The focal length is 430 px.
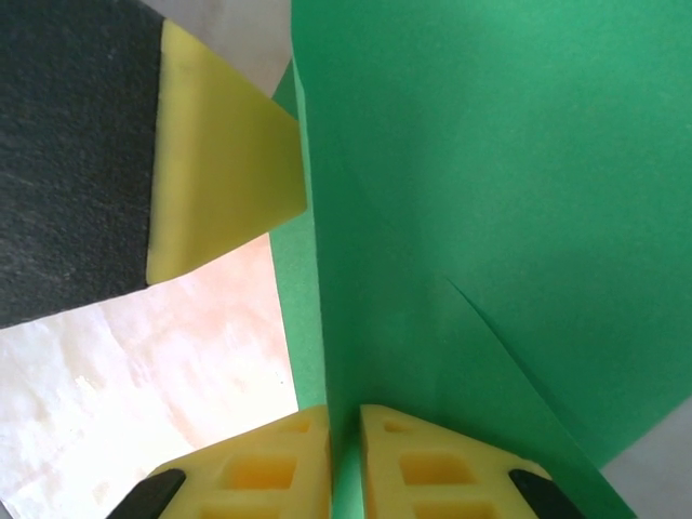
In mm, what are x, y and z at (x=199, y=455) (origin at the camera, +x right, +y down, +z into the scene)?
(-24, 31, 68)

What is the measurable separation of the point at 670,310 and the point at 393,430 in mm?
51

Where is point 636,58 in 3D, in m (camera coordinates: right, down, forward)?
(0.044, -0.031, 0.064)

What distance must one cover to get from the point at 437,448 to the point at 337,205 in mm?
49

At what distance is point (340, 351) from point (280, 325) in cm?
1.9

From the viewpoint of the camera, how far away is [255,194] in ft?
0.231

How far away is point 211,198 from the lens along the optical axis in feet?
0.197

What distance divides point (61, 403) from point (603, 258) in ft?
0.570

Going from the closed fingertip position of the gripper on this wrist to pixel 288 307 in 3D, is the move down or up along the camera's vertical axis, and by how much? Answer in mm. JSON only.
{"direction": "up", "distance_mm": 25}

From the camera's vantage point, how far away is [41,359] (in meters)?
0.152

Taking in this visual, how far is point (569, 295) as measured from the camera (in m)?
0.074

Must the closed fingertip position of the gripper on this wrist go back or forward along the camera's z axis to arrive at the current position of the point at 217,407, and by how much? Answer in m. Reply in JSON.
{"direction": "forward", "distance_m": 0.021}

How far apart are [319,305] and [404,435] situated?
1.23 inches

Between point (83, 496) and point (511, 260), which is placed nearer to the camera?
point (511, 260)

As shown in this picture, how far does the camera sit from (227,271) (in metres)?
0.106

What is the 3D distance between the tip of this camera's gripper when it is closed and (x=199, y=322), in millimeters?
49

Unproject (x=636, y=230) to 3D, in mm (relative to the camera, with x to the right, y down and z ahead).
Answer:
(47, -5, 68)

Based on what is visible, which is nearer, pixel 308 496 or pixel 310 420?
pixel 308 496

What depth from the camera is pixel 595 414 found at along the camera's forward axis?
2.94 inches

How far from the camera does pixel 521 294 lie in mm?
77

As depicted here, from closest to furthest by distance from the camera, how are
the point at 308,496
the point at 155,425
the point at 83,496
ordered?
the point at 308,496 < the point at 155,425 < the point at 83,496

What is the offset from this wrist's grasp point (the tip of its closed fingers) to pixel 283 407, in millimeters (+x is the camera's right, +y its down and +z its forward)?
(-16, 0, 11)

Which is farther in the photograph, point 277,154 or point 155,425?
point 155,425

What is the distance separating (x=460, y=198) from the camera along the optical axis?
0.079m

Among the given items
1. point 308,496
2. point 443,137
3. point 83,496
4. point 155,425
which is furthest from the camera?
point 83,496

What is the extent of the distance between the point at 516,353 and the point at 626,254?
2.5 centimetres

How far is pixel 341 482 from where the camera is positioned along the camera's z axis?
0.293 ft
